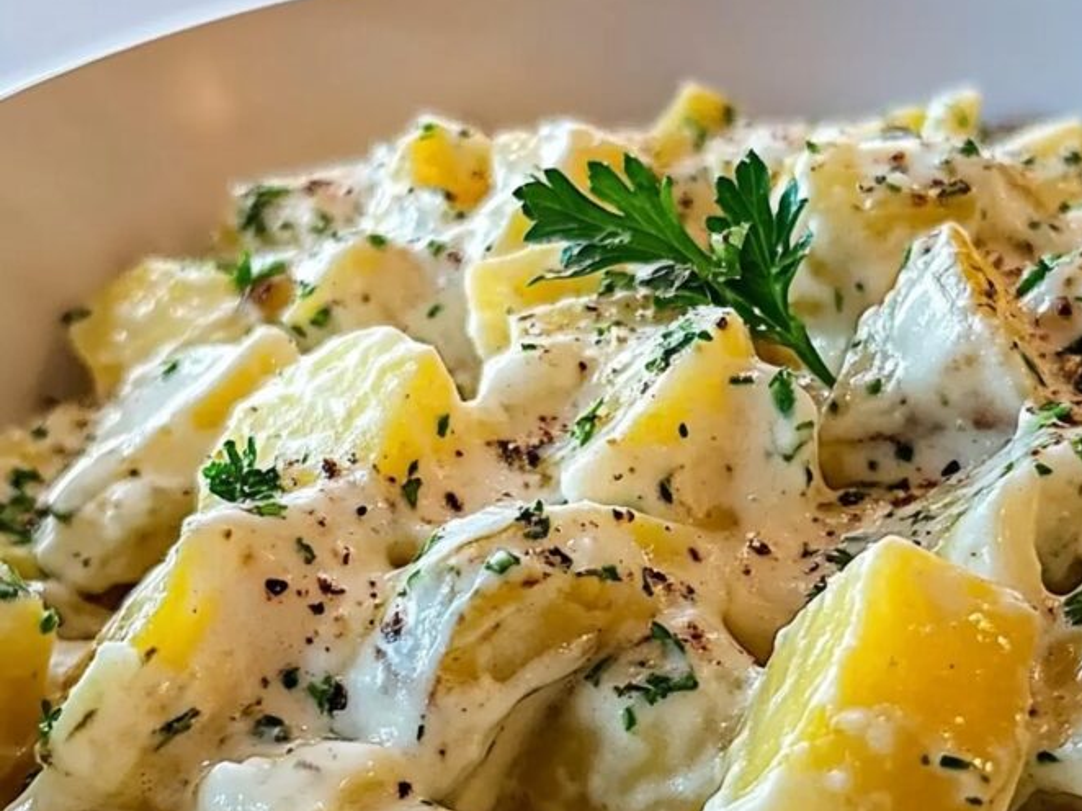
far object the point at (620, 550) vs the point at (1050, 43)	The point at (1050, 43).
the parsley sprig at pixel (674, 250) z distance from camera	32.5 cm.
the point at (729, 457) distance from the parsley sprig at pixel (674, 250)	2.9 cm.
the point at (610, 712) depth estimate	28.5 cm.
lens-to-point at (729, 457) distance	30.7 cm.
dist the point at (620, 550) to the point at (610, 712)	1.5 cm.
